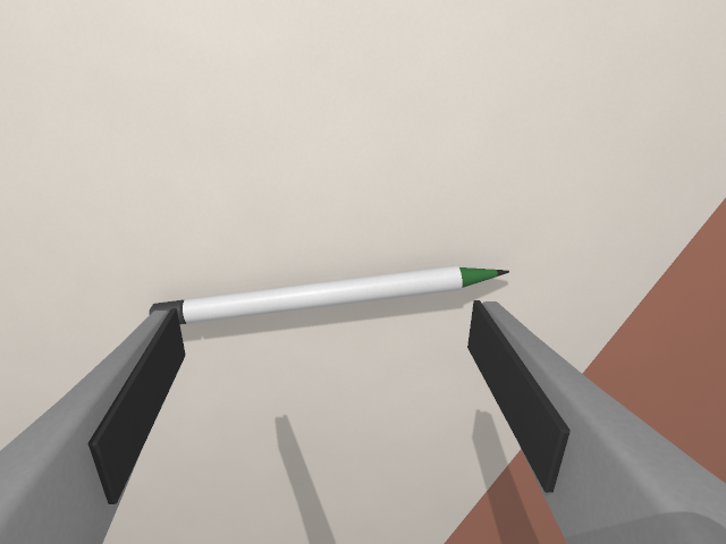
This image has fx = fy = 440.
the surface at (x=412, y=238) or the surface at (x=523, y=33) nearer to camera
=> The surface at (x=523, y=33) is nearer.
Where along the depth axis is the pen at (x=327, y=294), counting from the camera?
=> It's about 0.138 metres away.
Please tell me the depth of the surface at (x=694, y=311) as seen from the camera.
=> The depth is 0.164 metres.
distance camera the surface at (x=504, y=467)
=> Roughly 0.193 metres.
